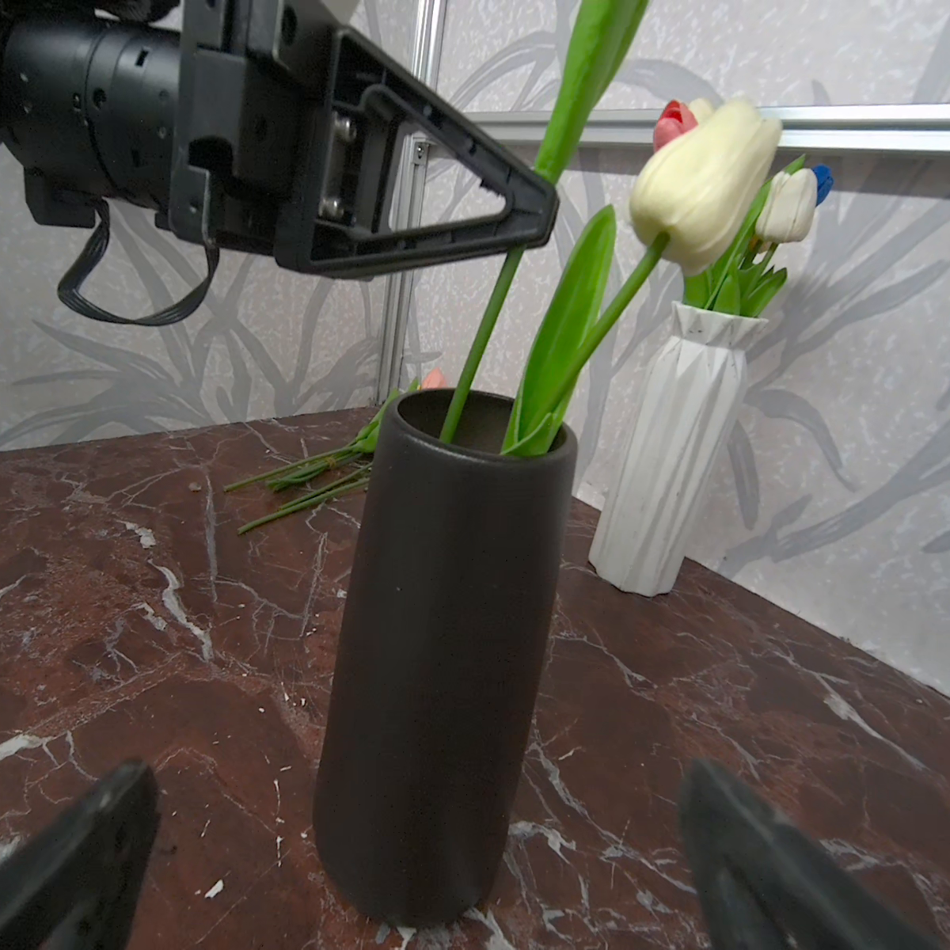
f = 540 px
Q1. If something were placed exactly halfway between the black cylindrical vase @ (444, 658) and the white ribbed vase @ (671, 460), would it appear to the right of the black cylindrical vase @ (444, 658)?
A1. Yes

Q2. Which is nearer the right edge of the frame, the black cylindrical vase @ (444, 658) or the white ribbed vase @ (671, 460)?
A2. The white ribbed vase

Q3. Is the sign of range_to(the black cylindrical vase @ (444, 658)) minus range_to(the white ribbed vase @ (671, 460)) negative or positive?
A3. Negative

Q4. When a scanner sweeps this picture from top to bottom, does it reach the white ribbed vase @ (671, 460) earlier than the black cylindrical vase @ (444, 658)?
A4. Yes

